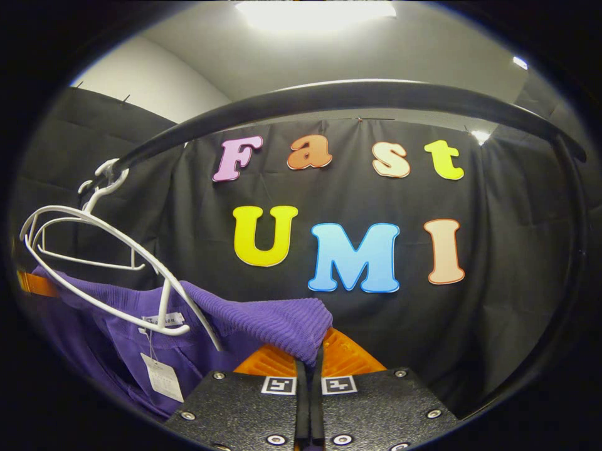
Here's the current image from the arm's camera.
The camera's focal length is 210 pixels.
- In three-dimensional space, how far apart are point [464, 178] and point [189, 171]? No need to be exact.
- About 1617 mm
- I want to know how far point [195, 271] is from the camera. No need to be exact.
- About 903 mm
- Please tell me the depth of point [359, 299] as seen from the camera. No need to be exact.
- About 728 mm
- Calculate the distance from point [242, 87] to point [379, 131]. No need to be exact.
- About 2001 mm
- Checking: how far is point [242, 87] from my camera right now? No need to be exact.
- About 1829 mm
